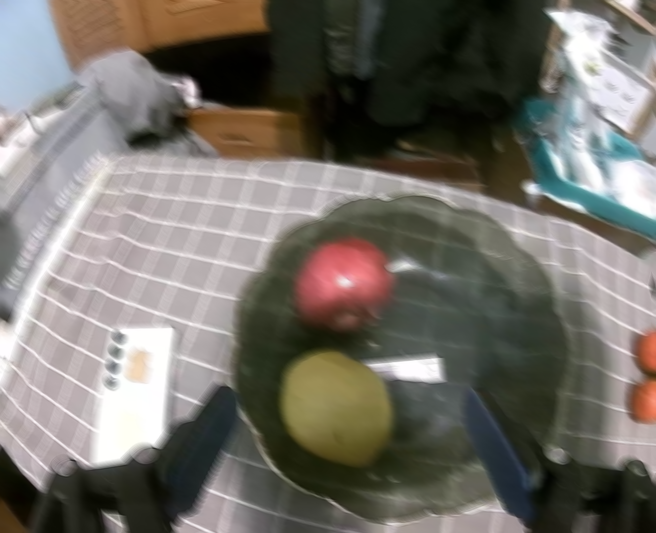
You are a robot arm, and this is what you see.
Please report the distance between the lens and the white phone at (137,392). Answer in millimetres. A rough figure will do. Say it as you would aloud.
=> two hundred sixteen millimetres
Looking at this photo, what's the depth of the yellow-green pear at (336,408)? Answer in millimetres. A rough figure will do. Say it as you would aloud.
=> one hundred sixty-six millimetres
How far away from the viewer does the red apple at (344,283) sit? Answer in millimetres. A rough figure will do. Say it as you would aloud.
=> two hundred eight millimetres
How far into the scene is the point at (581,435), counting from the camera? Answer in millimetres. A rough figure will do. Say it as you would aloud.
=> one hundred sixty-eight millimetres
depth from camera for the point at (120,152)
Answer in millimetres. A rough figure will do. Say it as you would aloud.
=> three hundred eighty-six millimetres
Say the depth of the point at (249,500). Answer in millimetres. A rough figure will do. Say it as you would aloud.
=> one hundred seventy-six millimetres
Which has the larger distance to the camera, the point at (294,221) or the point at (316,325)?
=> the point at (294,221)
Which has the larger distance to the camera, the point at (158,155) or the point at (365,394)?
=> the point at (158,155)
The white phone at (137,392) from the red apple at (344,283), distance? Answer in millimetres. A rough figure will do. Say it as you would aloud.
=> one hundred ninety-four millimetres
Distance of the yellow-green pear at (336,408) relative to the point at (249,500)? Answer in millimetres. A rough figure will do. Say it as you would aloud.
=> one hundred six millimetres
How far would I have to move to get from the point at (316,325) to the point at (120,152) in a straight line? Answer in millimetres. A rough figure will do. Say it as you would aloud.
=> four hundred eleven millimetres
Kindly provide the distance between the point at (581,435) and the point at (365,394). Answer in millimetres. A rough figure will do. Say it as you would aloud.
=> one hundred ninety millimetres
